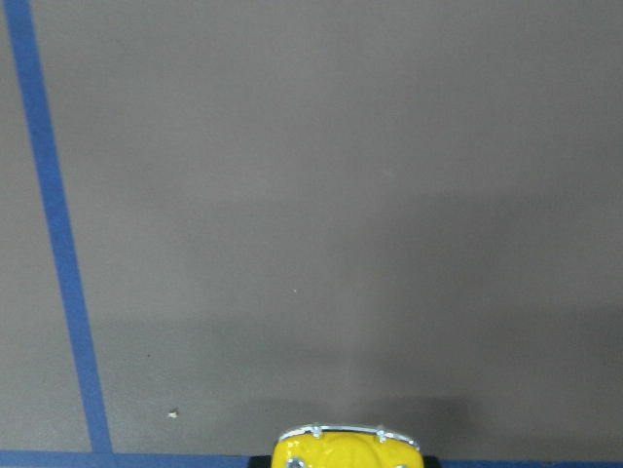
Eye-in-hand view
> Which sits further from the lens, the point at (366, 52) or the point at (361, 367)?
the point at (361, 367)
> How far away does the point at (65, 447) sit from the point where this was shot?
22.0 cm
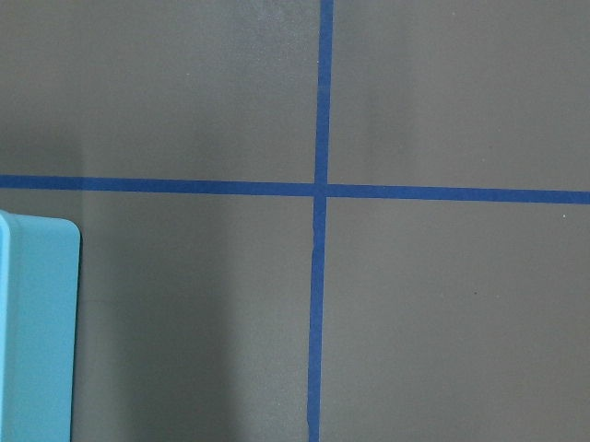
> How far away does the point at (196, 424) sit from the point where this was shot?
34.4 cm
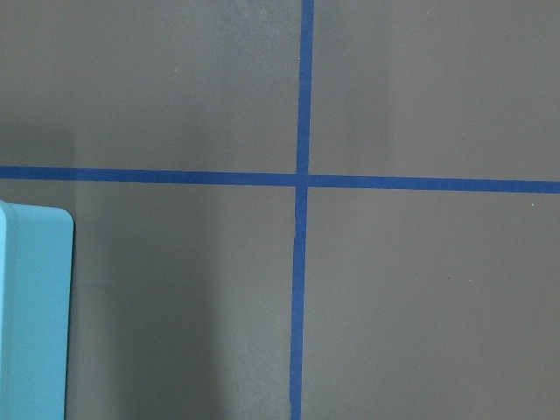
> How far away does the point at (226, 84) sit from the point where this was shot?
33.8 cm
